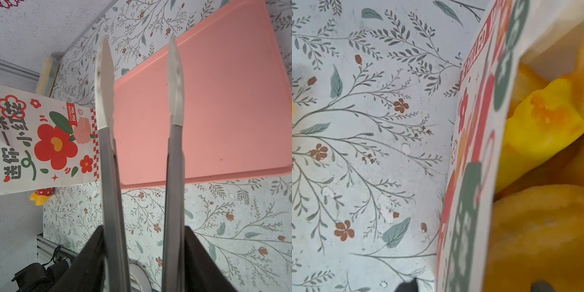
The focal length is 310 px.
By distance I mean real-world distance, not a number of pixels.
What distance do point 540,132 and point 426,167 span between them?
0.528 feet

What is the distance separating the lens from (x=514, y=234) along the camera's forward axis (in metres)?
0.172

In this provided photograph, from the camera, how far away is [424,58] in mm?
335

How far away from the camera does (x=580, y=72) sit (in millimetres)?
158

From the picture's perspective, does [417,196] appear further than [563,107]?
Yes

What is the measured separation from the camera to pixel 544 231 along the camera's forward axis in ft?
0.532

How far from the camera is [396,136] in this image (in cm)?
33.1

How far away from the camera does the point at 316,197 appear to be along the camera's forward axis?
328 mm

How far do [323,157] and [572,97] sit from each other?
250mm

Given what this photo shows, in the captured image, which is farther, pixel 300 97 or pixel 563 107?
pixel 300 97

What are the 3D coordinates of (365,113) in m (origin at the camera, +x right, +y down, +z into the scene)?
(-0.073, -0.033, 0.333)

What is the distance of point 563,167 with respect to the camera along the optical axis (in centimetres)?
21.3

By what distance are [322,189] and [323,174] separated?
0.013 metres

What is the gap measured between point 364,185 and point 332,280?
87 millimetres

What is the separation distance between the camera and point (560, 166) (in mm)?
215

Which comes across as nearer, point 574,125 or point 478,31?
point 574,125

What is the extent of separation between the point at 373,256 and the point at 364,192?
2.27 inches

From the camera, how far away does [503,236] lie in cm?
17.7

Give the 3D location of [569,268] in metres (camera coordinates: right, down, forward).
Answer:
(0.066, 0.058, 0.157)

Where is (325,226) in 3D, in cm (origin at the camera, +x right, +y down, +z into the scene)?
(-10.6, 7.1, 32.6)

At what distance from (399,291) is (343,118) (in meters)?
0.261
